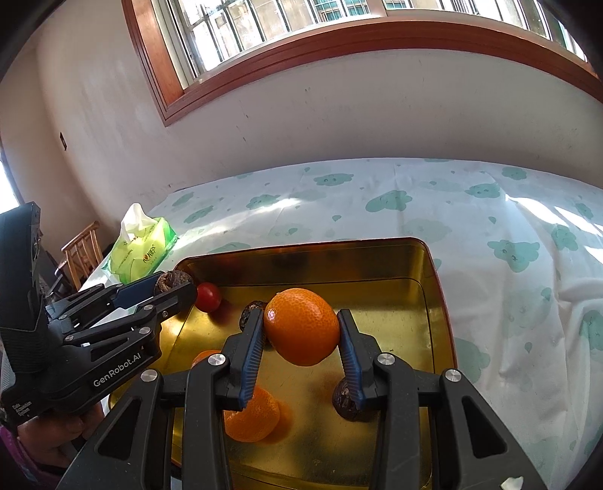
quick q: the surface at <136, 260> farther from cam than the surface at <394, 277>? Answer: Yes.
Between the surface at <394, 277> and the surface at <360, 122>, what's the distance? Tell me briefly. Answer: Around 42.2 cm, point to point.
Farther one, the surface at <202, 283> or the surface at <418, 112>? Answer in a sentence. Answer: It's the surface at <418, 112>.
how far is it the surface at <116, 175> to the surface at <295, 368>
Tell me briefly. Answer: 156.0 cm or so.
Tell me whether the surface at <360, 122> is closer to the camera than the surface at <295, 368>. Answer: No.
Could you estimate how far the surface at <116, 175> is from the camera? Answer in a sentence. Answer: I'd estimate 104.2 cm.
